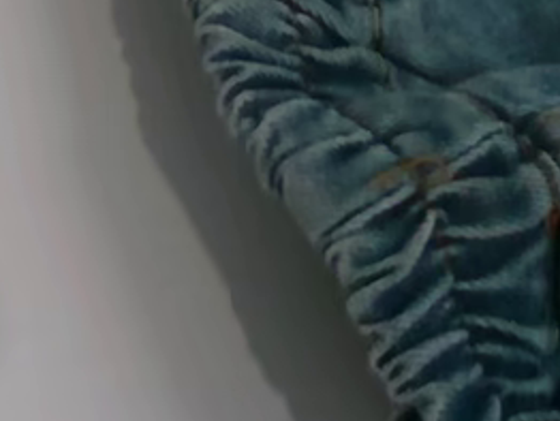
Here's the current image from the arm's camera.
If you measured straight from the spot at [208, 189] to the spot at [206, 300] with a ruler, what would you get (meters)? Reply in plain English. Going straight from the spot at [208, 189] to the spot at [206, 300] covers 0.020 m.
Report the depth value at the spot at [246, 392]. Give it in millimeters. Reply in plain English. The distance between the lens and the spot at [246, 392] is 211 mm.
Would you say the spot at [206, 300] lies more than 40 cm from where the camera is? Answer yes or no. no
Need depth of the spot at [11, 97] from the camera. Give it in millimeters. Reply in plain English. The camera sees the spot at [11, 97] at a depth of 218 mm.
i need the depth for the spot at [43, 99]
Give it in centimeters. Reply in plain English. The camera sees the spot at [43, 99] at a depth of 22.0 cm.
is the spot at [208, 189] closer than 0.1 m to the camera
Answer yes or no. no
